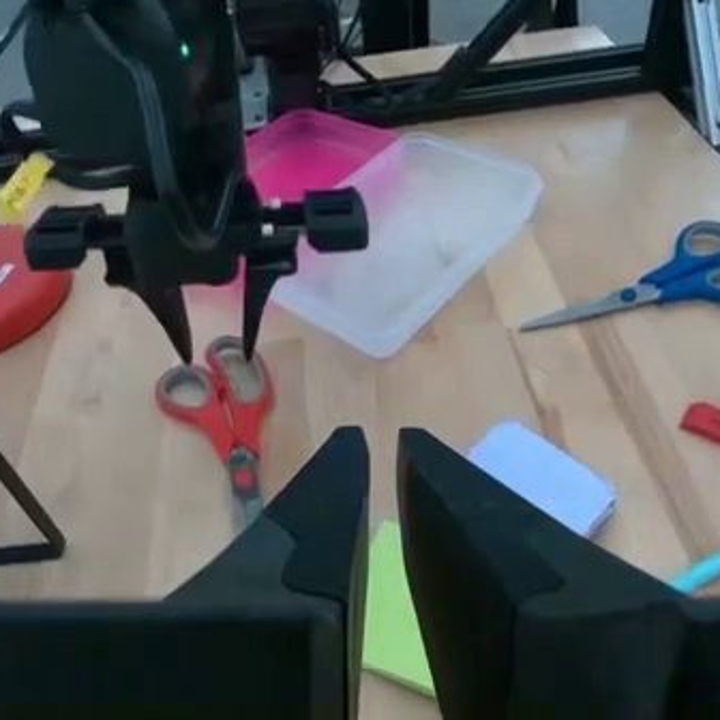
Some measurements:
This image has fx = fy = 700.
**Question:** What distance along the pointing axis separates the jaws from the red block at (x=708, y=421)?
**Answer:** 10.2 inches

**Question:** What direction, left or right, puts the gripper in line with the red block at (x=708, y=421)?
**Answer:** right

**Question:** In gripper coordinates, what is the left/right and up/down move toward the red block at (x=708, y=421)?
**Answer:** 8.3 inches to the right, then 4.8 inches down

